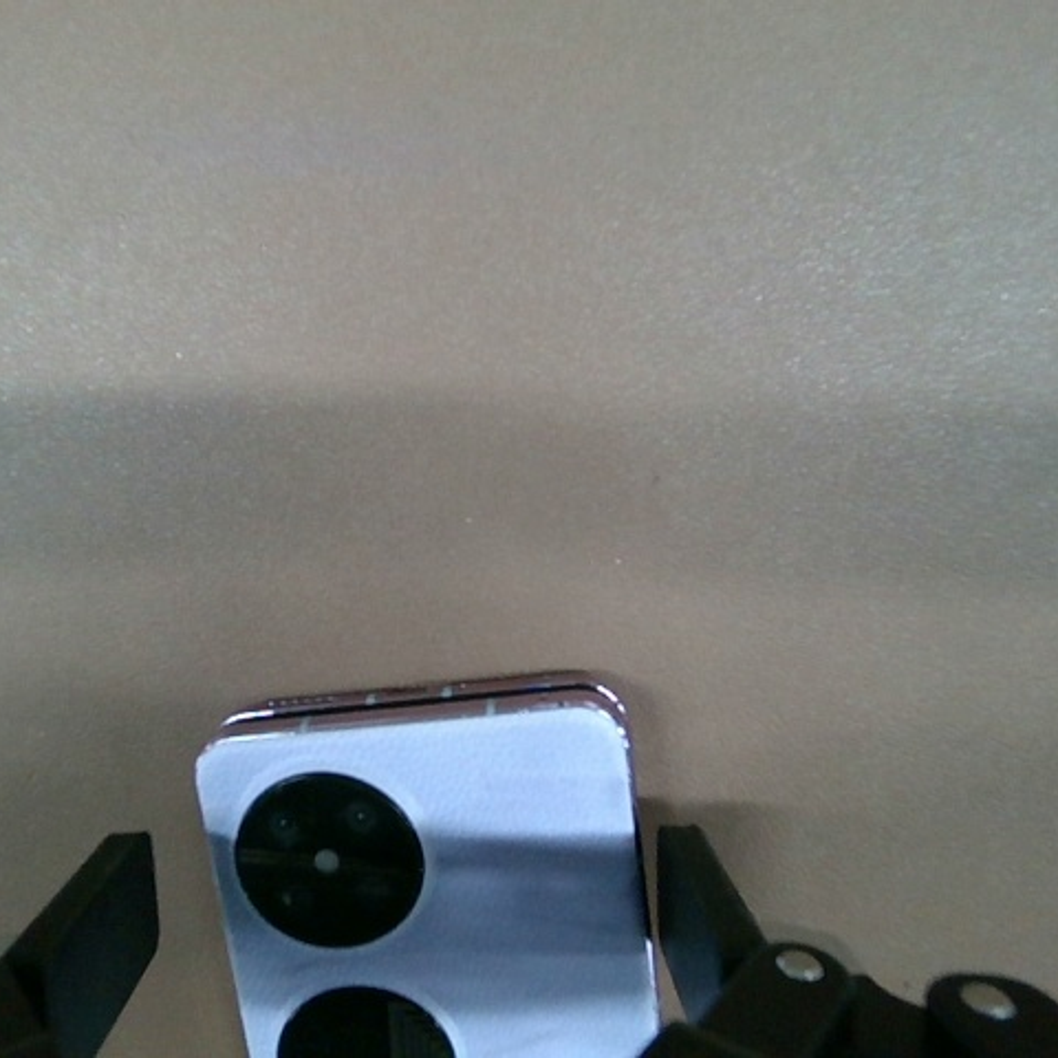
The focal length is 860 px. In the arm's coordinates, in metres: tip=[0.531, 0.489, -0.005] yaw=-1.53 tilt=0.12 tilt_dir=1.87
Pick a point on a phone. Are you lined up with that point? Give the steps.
Phone: at (426, 862)
Where the gripper would land: (407, 842)
Error right in the image ≈ 0.006 m
Error up in the image ≈ 0.008 m (measured parallel to the ground, though from here the point appears below the landing spot)
Image right, in the arm's axes = (cos(yaw), sin(yaw)) = (cos(-1.53), sin(-1.53)) = (0.041, -0.999)
Image up, in the arm's axes = (-sin(yaw), cos(yaw)) = (0.999, 0.041)
Move = error right × image right + error up × image up = 0.006 × (0.041, -0.999) + 0.008 × (0.999, 0.041) = (0.008, -0.006) m
New position = tip + move = (0.531, 0.489) + (0.008, -0.006) = (0.539, 0.483) m
Distance to move = √(0.008² + (-0.006)²) = 0.010 m
Lined up (within 0.02 m)? 0.010 < 0.02, so yes
